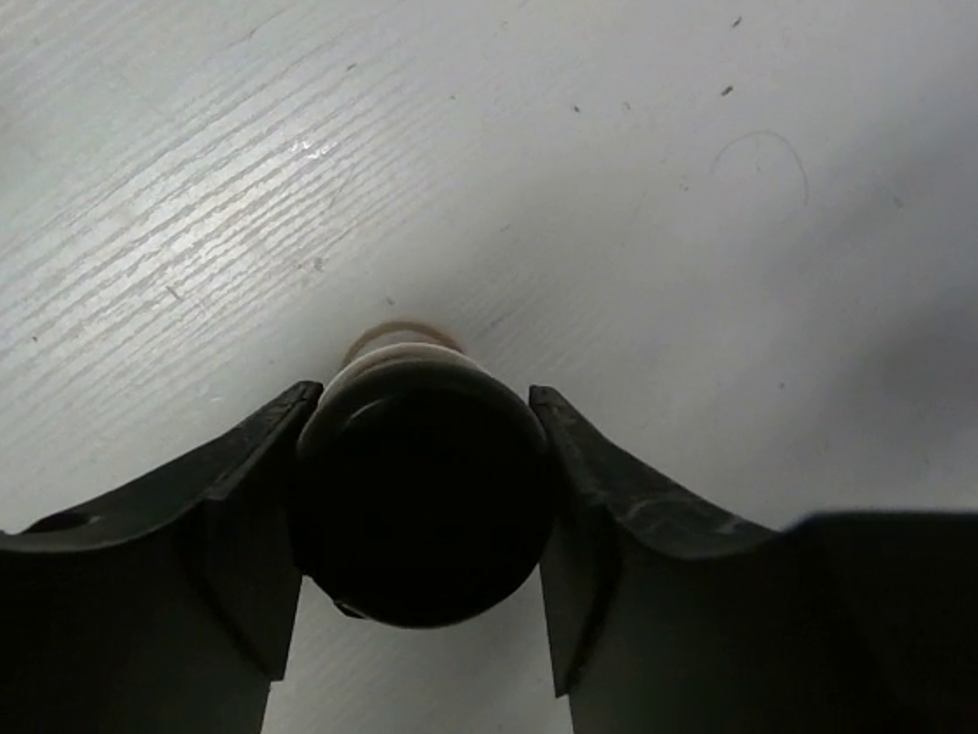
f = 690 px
**Question:** Can you estimate how wide the upright dark-capped bottle actually is?
**Answer:** 4.1 cm

